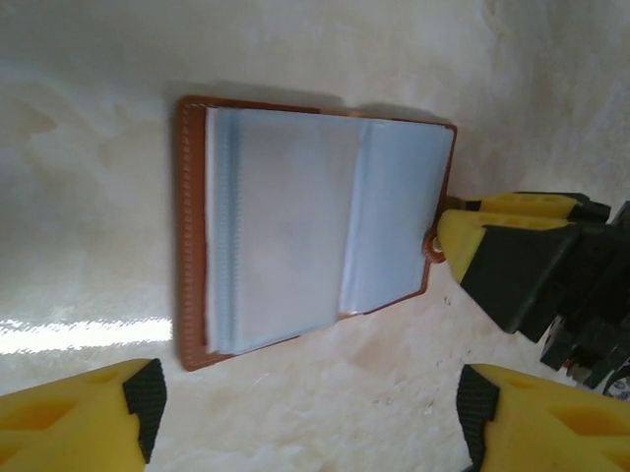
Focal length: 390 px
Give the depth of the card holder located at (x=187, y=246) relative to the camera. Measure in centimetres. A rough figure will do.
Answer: 14
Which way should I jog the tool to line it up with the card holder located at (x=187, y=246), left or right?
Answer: left
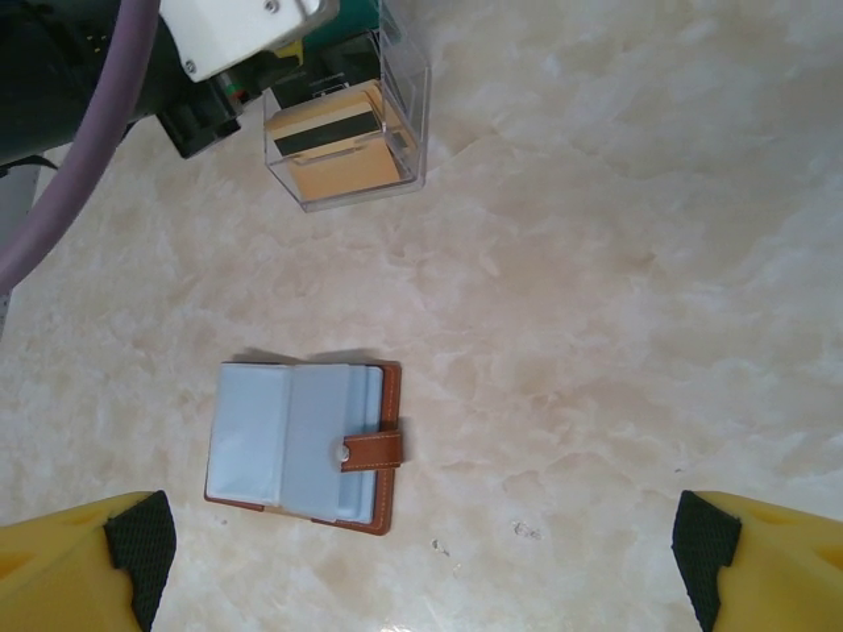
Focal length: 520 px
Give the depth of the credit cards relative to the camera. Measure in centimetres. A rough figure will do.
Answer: 33
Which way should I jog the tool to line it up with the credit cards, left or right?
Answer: left
